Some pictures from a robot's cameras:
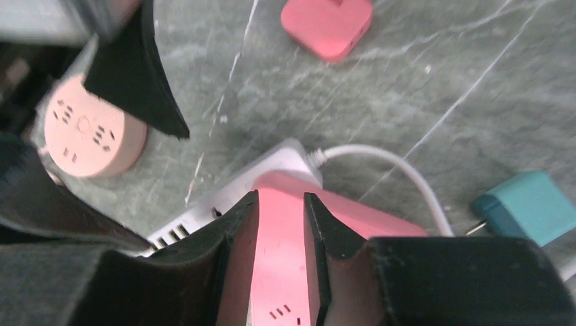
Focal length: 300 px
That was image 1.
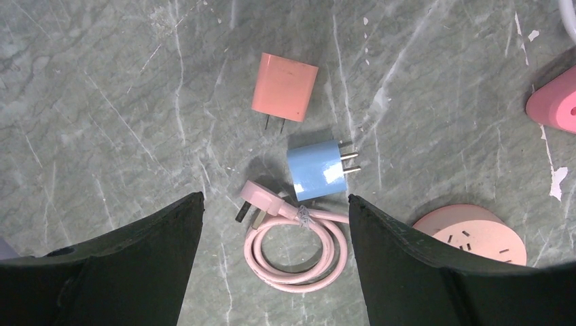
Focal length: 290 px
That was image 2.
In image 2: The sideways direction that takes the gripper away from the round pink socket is left.
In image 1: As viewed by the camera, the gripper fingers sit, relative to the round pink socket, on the right.
